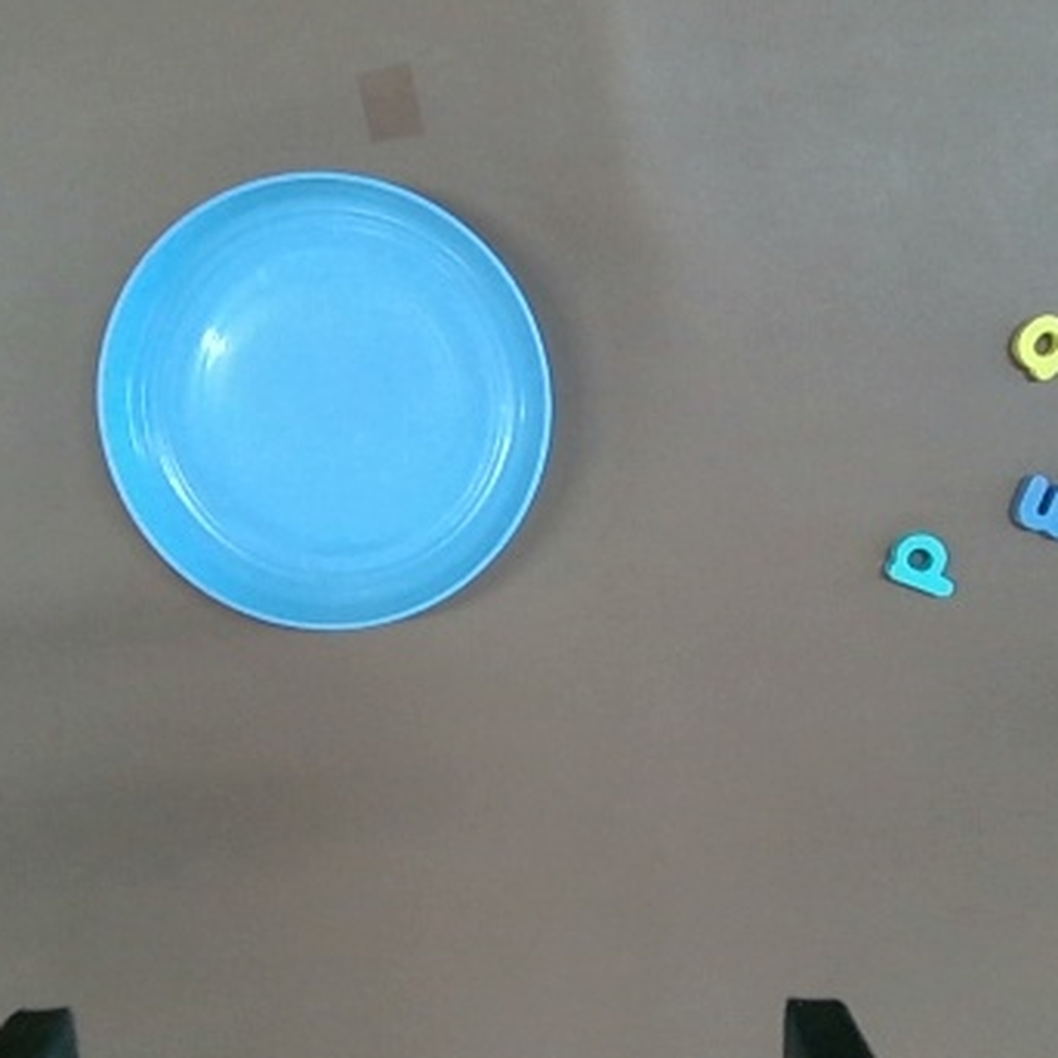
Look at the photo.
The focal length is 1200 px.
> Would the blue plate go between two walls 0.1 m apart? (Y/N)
N.
